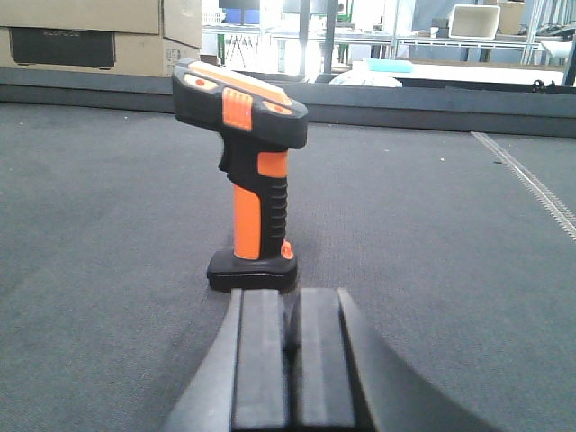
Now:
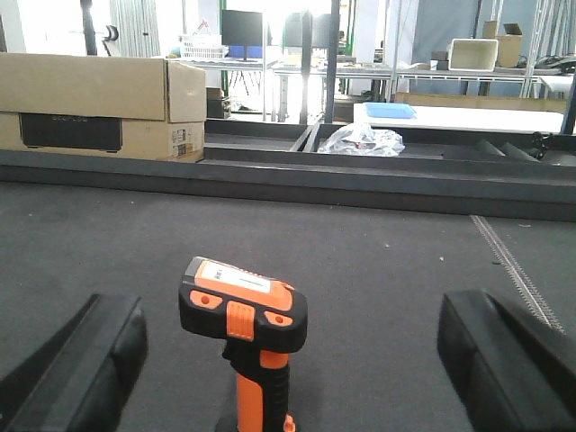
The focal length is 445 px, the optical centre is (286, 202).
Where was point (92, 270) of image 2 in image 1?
[84, 161]
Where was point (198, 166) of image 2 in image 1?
hidden
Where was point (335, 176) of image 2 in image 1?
[334, 92]
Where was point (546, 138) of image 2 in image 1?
[548, 86]
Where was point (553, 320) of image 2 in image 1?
[558, 202]
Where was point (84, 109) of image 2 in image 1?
[75, 22]
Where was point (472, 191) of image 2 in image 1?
[474, 106]
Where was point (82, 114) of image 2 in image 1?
[74, 28]
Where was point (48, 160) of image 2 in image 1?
[39, 78]
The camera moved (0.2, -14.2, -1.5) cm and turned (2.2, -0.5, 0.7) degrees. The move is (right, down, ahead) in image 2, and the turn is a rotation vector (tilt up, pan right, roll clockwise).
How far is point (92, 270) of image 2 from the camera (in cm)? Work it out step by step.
Same point in image 1: (84, 161)
Lens distortion: small
With the camera's turn undone = (84, 161) rotated by (-2.2, 0.5, -0.7) degrees = (89, 181)
Shift in y = 181 - 270 = -89 px
Pixels from centre = 181 - 202 = -21 px
Depth = (focal length * move down - pixels from centre * move ahead) / shift = (445 * (-14.2) - (-21) * (-1.5)) / (-89) = (-6319 - 31.5) / (-89) = -6350.5 / (-89) = 71.4 cm
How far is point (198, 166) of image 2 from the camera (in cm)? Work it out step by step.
Same point in image 1: hidden, so can't triangulate
Depth by eye: about 101.1 cm
